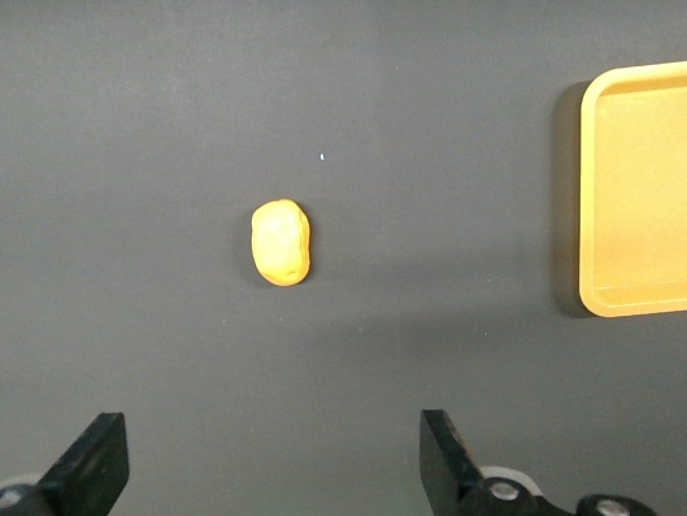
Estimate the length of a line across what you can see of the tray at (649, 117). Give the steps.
True size ≈ 25.9 cm
Edge pixels: (648, 66), (648, 312)
Size in pixels = 312 − 66 = 246 px
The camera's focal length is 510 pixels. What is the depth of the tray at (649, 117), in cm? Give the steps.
Distance = focal length × true size / size in pixels = 510 × 25.9 / 246 = 53.7 cm
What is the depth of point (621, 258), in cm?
55.8
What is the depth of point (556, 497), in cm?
63.1
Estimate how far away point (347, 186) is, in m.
0.556
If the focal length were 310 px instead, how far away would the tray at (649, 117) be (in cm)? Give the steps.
Distance = focal length × true size / size in pixels = 310 × 25.9 / 246 = 32.6 cm
